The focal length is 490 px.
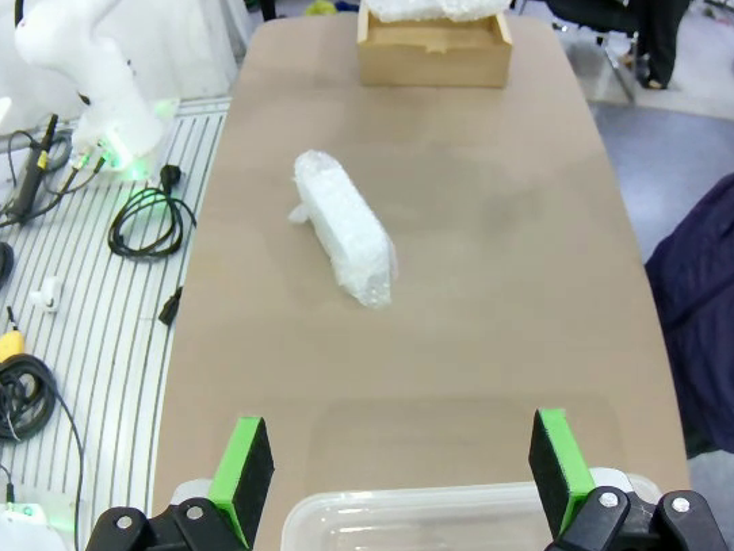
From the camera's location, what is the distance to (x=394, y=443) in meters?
0.49

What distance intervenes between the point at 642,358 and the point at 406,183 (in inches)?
15.07

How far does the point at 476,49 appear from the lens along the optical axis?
701 millimetres

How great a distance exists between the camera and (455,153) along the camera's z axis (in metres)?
0.69

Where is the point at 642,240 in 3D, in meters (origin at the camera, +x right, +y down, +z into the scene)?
(1.055, -0.141, 1.694)

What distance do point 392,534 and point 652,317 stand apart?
15.84 inches

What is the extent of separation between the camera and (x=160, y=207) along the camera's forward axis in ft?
2.78

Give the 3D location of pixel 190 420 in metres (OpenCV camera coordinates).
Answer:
(-0.200, 0.161, 0.515)

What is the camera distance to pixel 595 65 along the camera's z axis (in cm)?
228.2

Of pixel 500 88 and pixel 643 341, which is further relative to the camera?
pixel 500 88

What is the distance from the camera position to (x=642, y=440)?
1.537 ft

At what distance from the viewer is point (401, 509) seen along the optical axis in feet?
1.30

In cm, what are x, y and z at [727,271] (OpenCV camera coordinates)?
(46.2, -0.8, 51.6)

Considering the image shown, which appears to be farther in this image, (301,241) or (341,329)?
(301,241)

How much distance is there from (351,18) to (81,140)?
1.930ft

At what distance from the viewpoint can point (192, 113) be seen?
3.226 feet

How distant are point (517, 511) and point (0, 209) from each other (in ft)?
3.87

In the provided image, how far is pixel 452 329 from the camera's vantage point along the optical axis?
55.5cm

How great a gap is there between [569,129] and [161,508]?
0.77 meters

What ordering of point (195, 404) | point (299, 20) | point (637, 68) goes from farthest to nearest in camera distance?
point (637, 68) > point (299, 20) > point (195, 404)

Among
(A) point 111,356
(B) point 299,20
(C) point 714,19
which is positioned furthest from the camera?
(C) point 714,19

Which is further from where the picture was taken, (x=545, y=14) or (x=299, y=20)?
(x=545, y=14)

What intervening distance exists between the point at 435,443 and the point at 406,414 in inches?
1.69
